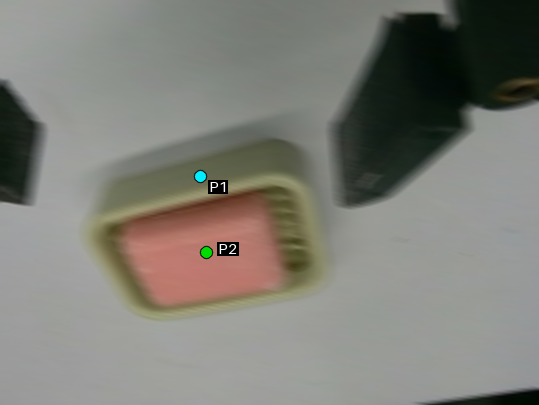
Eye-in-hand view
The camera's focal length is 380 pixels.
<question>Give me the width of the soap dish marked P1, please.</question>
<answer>~0.120m.</answer>
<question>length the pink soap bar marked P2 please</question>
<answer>~0.075m.</answer>
